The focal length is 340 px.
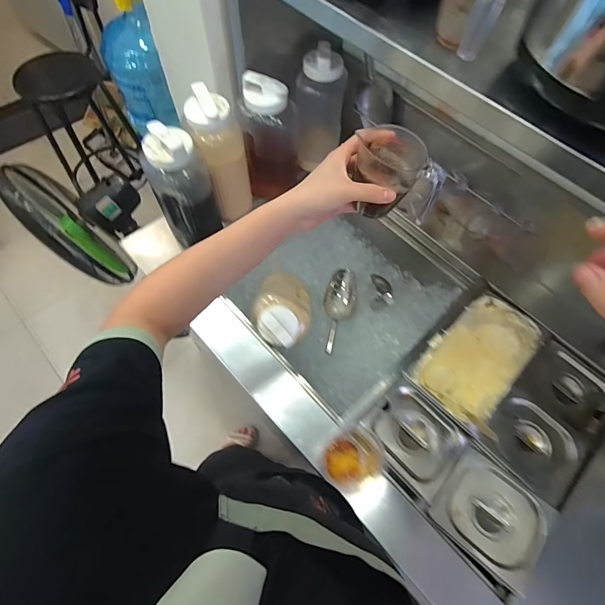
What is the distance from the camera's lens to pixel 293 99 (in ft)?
2.570

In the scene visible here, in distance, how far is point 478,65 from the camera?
1.479 feet

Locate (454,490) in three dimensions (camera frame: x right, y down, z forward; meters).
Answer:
(0.282, 0.346, 0.633)

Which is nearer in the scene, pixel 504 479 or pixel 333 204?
pixel 333 204

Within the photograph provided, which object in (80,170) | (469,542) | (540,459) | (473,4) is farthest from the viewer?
(80,170)

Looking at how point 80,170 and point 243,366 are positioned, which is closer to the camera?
point 243,366

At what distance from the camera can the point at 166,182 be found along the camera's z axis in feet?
2.094

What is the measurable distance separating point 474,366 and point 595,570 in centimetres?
39.5

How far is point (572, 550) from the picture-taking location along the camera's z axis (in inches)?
23.96

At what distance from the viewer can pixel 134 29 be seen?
955 millimetres

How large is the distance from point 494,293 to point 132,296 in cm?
78.1

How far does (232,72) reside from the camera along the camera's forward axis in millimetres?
736

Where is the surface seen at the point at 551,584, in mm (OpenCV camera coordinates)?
(431, 487, 593)

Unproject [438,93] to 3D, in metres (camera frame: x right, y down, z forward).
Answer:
(0.291, -0.447, 0.735)

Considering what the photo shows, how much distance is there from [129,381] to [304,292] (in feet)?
2.059

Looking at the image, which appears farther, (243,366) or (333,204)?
(243,366)

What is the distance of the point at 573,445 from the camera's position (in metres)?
0.666

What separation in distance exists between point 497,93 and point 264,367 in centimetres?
59.6

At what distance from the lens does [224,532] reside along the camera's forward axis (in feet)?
0.759

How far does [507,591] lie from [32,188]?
136.2 centimetres

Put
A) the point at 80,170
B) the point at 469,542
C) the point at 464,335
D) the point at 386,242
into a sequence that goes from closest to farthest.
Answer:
1. the point at 469,542
2. the point at 464,335
3. the point at 386,242
4. the point at 80,170

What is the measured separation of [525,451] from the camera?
2.234ft

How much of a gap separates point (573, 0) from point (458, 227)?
1.739ft
